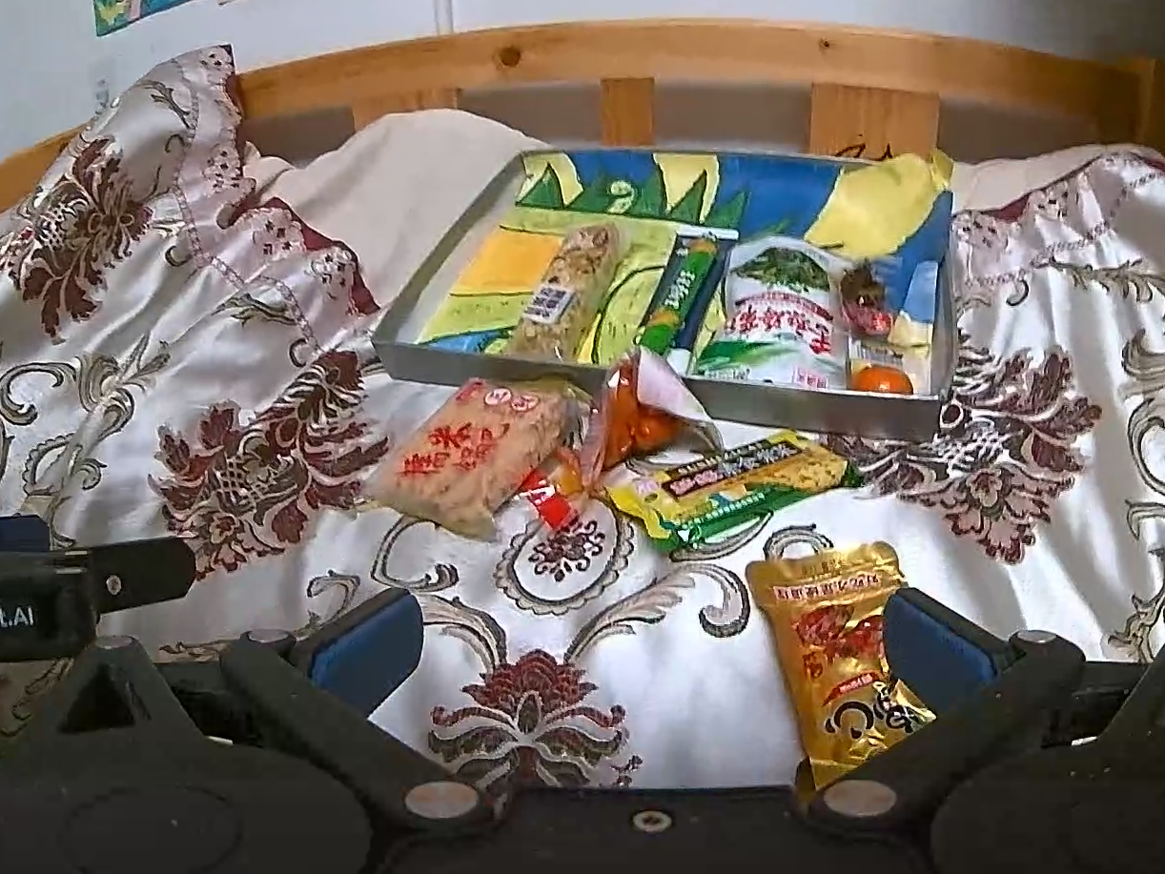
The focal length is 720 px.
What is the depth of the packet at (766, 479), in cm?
34.2
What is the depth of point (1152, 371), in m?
0.327
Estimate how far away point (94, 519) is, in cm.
28.1
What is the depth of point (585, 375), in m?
0.394
